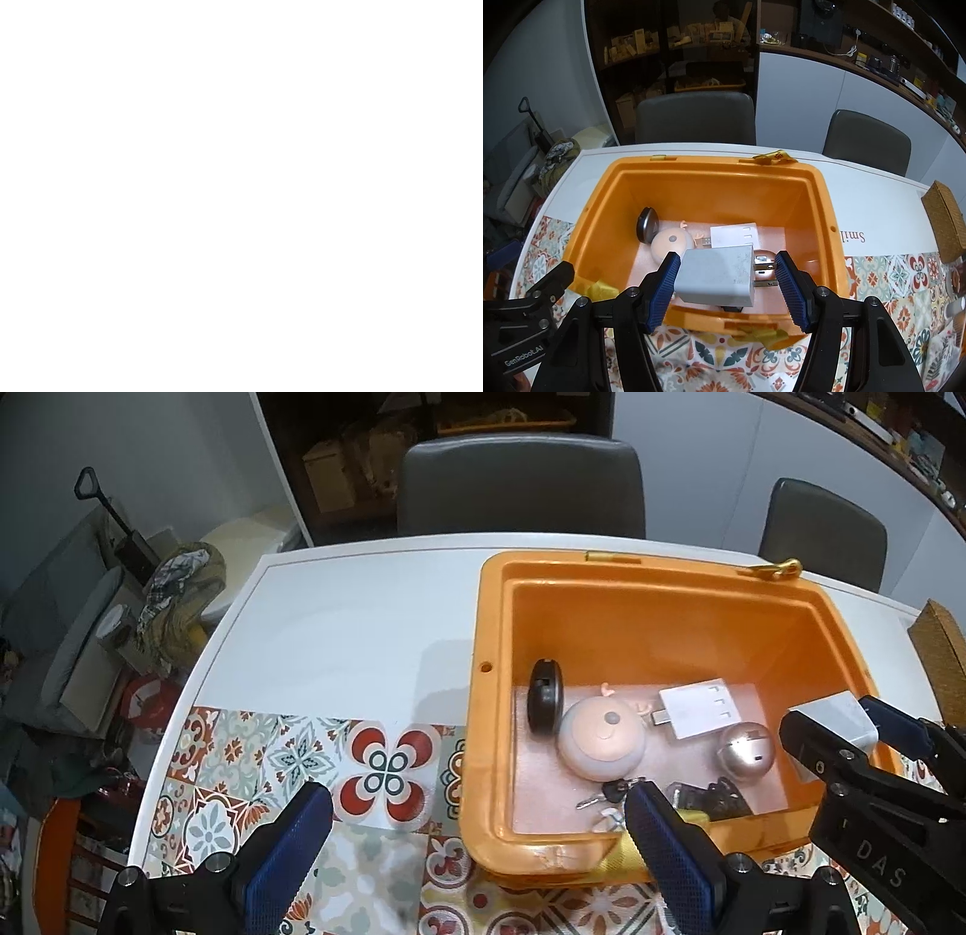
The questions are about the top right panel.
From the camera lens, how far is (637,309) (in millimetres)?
64

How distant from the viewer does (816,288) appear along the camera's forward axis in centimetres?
7.3

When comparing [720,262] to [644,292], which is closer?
[644,292]

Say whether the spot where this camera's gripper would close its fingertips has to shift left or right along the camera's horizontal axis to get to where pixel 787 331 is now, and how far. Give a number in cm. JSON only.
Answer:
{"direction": "right", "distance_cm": 4.3}

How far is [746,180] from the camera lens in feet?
0.772

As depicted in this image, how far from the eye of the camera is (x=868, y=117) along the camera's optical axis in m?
0.393

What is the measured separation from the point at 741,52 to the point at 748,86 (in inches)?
24.67

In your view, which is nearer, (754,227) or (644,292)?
(644,292)

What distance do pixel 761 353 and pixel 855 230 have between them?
29.8cm

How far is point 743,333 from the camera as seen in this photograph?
113mm

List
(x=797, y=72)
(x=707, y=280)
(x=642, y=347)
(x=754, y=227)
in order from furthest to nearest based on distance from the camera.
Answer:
(x=797, y=72) → (x=754, y=227) → (x=707, y=280) → (x=642, y=347)

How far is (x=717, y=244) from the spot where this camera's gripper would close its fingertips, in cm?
15.5

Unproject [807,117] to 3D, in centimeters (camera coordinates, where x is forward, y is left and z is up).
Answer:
(75.0, -37.8, 43.2)

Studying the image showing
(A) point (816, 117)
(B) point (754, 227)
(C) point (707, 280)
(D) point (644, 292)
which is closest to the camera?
(D) point (644, 292)

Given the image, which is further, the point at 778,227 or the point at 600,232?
the point at 778,227

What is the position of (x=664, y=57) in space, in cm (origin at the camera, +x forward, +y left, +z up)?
(101.6, 48.1, 115.0)

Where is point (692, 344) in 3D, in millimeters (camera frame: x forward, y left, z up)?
(217, 50, -200)

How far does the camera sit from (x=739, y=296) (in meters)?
0.094

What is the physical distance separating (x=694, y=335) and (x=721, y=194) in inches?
8.38

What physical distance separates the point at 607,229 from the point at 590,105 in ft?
5.074

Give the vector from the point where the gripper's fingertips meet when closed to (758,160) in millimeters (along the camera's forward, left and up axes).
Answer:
(89, -37, 94)

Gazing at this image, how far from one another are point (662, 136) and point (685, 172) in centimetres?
37.7

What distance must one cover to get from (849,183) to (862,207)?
0.075m

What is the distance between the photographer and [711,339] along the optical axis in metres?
0.222

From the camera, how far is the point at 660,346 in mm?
211

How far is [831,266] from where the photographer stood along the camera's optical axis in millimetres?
148

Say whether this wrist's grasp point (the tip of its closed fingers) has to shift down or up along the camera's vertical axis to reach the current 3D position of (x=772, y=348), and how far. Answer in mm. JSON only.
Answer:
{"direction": "down", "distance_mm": 72}
